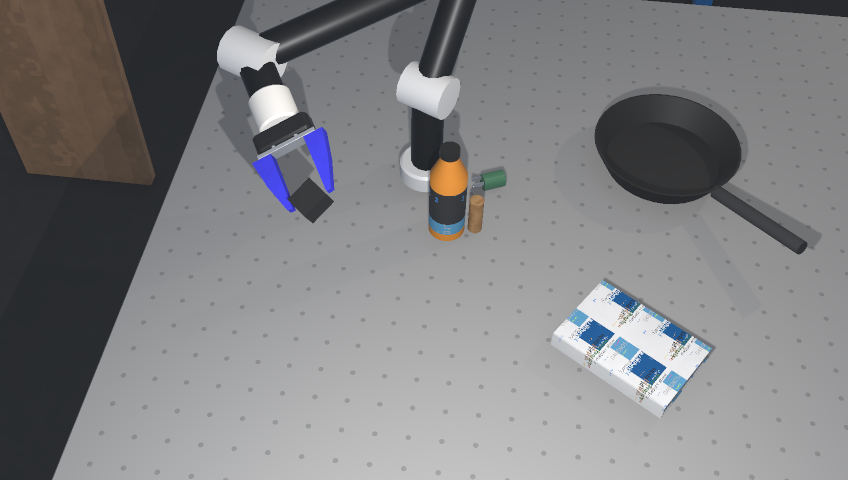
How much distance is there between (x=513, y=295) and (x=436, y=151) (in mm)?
265

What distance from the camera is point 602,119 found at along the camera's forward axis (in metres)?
1.584

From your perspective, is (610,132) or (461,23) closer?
(461,23)

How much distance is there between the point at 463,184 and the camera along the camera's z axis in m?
1.378

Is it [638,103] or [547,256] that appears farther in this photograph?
[638,103]

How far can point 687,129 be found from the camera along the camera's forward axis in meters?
1.626

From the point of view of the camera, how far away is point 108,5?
3297mm

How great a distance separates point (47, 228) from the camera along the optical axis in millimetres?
2639

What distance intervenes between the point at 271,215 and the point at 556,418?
554 millimetres

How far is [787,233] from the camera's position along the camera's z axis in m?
1.391

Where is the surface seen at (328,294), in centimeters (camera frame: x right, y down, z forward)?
(-14.2, 8.1, 139.5)

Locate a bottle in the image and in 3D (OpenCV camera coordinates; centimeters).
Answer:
[448, 194], at (3.6, -6.7, 138.1)

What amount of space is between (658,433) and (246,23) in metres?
1.089

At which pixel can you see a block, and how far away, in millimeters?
(310, 200), 1219 millimeters

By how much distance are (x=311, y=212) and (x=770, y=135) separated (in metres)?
0.861

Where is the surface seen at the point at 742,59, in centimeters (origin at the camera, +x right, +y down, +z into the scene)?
(59.6, -33.8, 175.6)

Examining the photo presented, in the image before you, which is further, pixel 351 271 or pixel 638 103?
pixel 638 103

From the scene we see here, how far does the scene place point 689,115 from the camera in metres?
1.619

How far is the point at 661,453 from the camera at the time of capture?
123.6cm
